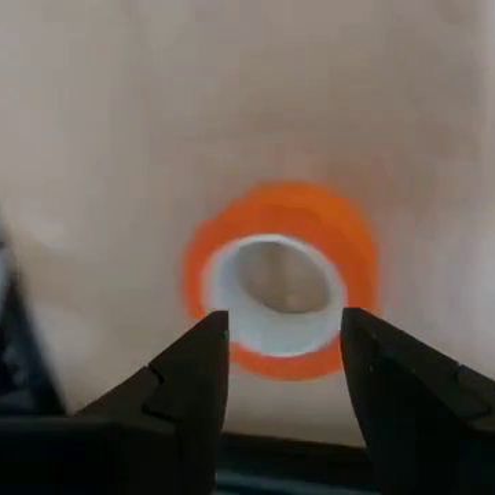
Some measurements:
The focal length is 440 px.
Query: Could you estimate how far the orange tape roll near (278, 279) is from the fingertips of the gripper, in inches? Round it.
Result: Measured at the fingertips, my distance to the orange tape roll near (278, 279) is 2 in.
